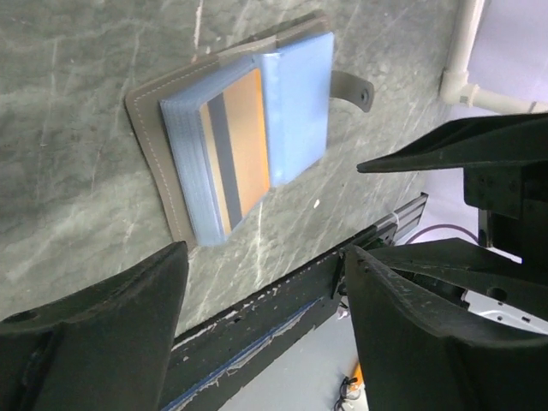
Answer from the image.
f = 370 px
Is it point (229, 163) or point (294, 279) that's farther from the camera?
Point (294, 279), I'd say.

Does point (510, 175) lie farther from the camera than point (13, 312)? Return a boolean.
True

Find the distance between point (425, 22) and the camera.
Somewhere near 40.3 centimeters.

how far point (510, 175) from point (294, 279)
It comes to 23.2 centimeters.

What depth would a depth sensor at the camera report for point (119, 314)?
Somewhere near 8.6 centimeters.

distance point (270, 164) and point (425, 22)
It comes to 28.5 centimeters.

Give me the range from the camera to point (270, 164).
I'd say 25.4 centimeters.

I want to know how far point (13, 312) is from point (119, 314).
I get 11.4 centimeters.

